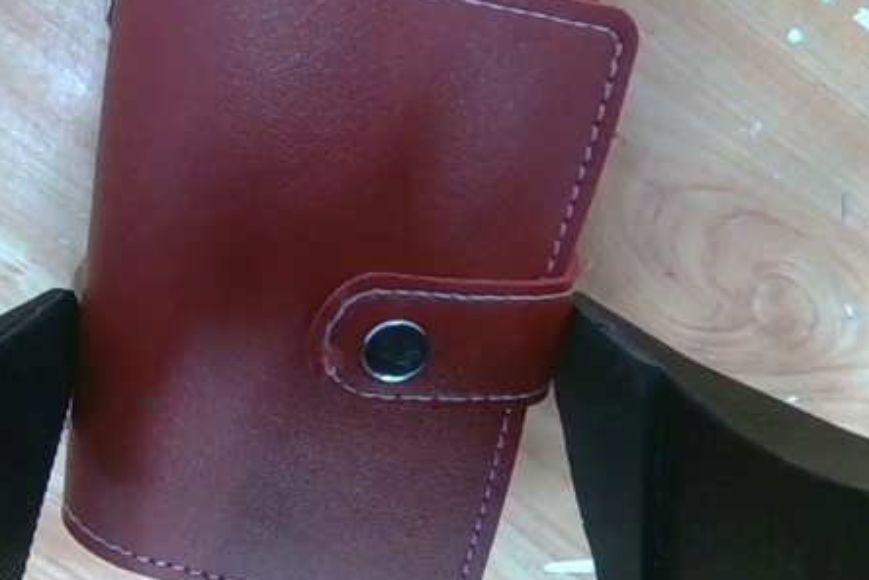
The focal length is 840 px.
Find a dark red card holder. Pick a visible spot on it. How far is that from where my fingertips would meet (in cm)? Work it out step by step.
Where the fingertips would meet: pixel (314, 315), depth ≈ 14.9 cm
Dark red card holder: pixel (365, 91), depth ≈ 11.2 cm
Ahead = object depth - fingertip depth = 11.2 - 14.9 = -3.7 cm
Right of the fingertips ≈ 0.8 cm
Down from the fingertips ≈ -3.5 cm
Distance = √(ahead² + right² + down²) = √((-3.7)² + 0.8² + (-3.5)²) = 5.2 cm
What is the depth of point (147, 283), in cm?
12.2
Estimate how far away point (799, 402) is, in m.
0.156
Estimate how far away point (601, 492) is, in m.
0.121
